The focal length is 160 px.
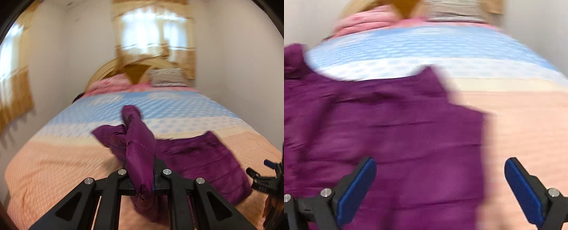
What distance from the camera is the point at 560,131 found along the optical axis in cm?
22.9

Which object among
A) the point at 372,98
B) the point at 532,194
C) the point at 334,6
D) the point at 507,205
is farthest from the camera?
the point at 334,6

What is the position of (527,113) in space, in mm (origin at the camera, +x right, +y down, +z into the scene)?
(205, -3, 284)

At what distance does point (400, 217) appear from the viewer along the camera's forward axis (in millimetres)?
136

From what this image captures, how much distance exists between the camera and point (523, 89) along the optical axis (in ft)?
1.174

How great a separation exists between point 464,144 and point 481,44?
0.640 meters

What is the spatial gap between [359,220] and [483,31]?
1175 mm

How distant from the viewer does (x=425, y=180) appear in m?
0.174

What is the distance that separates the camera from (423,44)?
2.286 feet

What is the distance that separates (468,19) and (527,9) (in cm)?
82.8

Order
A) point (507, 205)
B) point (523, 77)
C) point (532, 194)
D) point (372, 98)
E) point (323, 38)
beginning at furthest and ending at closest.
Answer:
point (323, 38), point (523, 77), point (372, 98), point (507, 205), point (532, 194)

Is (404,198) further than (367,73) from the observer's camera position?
No

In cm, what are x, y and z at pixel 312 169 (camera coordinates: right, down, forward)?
(-15.2, 7.2, 16.9)

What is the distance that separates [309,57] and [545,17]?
2.179m

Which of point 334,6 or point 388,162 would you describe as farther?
point 334,6

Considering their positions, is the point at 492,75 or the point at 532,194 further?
the point at 492,75

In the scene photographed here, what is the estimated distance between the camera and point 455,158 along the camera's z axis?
0.644ft

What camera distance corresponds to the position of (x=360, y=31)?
1.194 meters

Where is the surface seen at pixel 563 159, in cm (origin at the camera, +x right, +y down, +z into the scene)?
(21.4, 7.2, 18.1)

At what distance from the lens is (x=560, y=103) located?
297 millimetres

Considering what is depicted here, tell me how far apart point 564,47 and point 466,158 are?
1.616 metres

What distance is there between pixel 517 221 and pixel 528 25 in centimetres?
205.6

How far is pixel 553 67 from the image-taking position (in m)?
0.519
